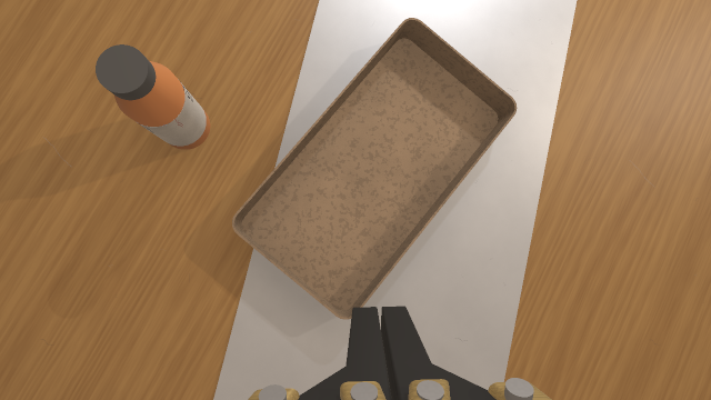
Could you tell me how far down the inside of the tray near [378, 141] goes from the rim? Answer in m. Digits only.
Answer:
0.035
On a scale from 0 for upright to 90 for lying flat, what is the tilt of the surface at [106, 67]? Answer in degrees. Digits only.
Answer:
90
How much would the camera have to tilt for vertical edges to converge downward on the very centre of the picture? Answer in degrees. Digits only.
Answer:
8
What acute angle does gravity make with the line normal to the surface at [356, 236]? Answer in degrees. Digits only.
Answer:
0
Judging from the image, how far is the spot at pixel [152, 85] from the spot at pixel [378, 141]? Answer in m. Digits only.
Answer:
0.195
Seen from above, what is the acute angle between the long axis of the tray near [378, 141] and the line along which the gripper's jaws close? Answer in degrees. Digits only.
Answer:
50
